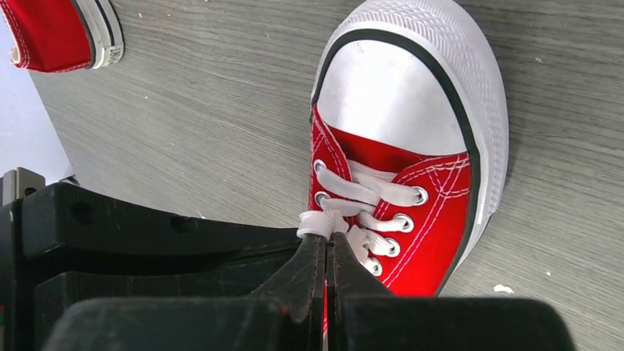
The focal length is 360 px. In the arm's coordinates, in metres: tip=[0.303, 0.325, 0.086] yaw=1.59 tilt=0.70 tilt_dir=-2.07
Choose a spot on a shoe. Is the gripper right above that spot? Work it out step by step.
Shoe: pixel (65, 27)
Spot straight below the gripper: (361, 208)
Error right in the picture ≈ -0.256 m
Error up in the picture ≈ 0.058 m
Picture right, in the arm's axes = (cos(yaw), sin(yaw)) = (cos(1.59), sin(1.59)) = (-0.019, 1.000)
Picture up, in the arm's axes = (-sin(yaw), cos(yaw)) = (-1.000, -0.019)
Move = error right * picture right + error up * picture up = -0.256 * (-0.019, 1.000) + 0.058 * (-1.000, -0.019) = (-0.053, -0.257) m
New position = tip + move = (0.303, 0.325) + (-0.053, -0.257) = (0.250, 0.068) m
Distance to move = sqrt((-0.053)^2 + (-0.257)^2) = 0.262 m
Lined up (within 0.02 m)? 0.262 >= 0.02, so no
